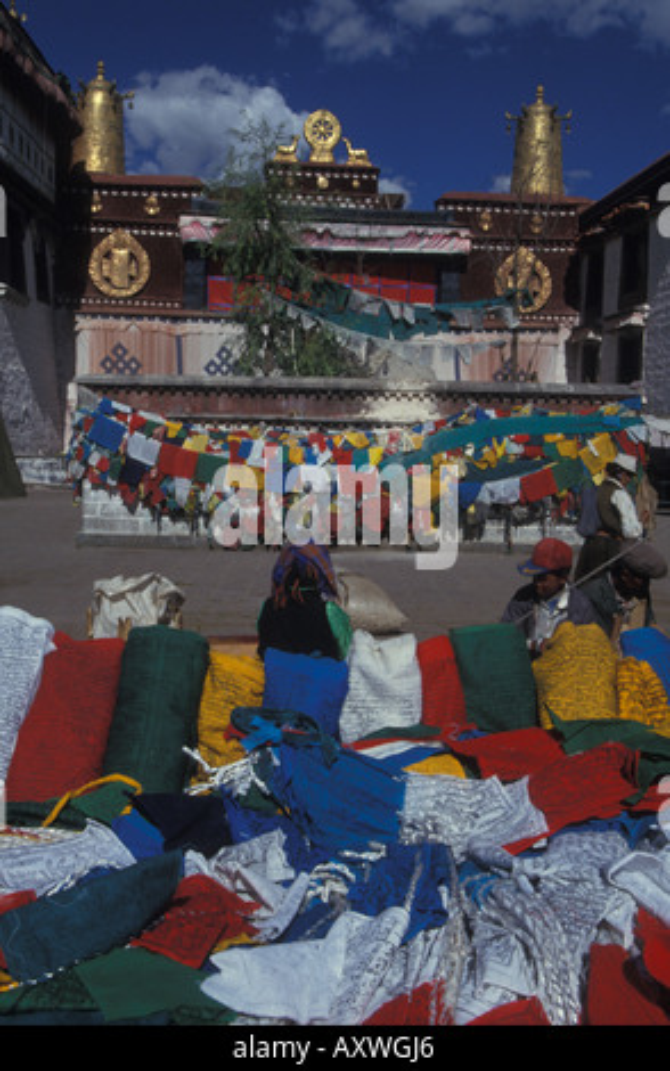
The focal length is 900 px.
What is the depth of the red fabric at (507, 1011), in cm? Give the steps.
Edges: (465, 1022), (549, 1022)
Physical span ~ 22.8 cm
Apparent span = 549 - 465 = 84 px
Depth = focal length * physical span / apparent span = 900 * 22.8 / 84 = 244.3 cm
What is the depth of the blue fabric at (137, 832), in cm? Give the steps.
Edges: (124, 813), (158, 855)
Physical span ~ 19.7 cm
Apparent span = sqrt((158 - 124)**2 + (855 - 813)**2) = 54 px
Depth = focal length * physical span / apparent span = 900 * 19.7 / 54 = 328.3 cm
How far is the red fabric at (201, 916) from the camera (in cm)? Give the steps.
Edges: (130, 943), (256, 905)
Physical span ~ 40.6 cm
Apparent span = sqrt((256 - 130)**2 + (943 - 905)**2) = 132 px
Depth = focal length * physical span / apparent span = 900 * 40.6 / 132 = 276.8 cm
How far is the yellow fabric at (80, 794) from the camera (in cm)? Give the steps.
Edges: (42, 827), (139, 783)
Physical span ~ 42.3 cm
Apparent span = sqrt((139 - 42)**2 + (827 - 783)**2) = 107 px
Depth = focal length * physical span / apparent span = 900 * 42.3 / 107 = 355.8 cm
